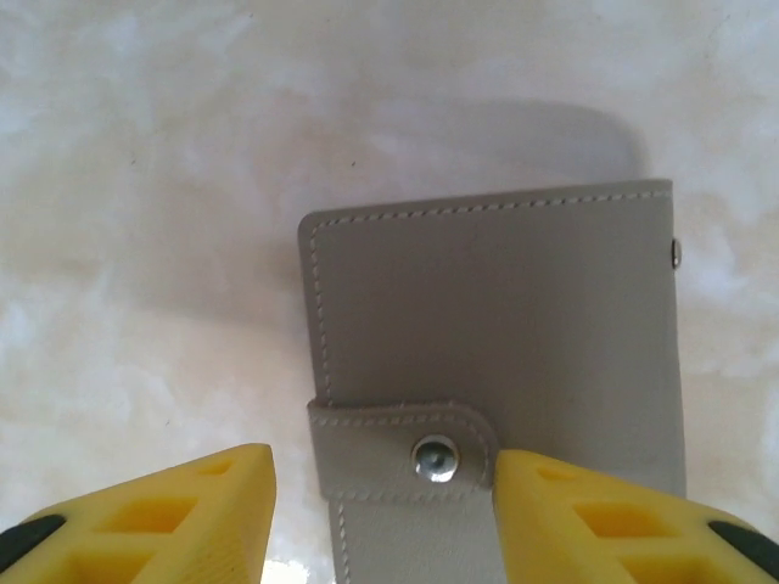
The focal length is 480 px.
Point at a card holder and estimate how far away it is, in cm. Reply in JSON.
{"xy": [487, 329], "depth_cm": 9.6}
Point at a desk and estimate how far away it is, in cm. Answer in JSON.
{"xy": [146, 183], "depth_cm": 12.1}
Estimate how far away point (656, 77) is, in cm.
10.7
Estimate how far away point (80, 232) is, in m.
0.124
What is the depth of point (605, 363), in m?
0.095
